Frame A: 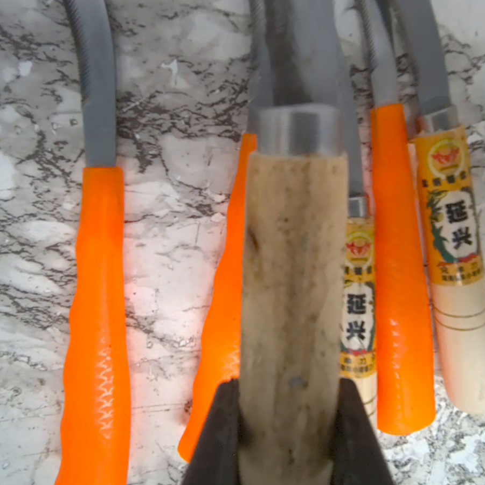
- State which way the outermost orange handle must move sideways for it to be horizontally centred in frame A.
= left
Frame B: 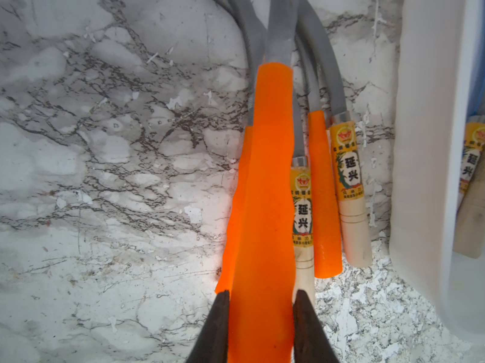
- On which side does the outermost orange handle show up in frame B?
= right
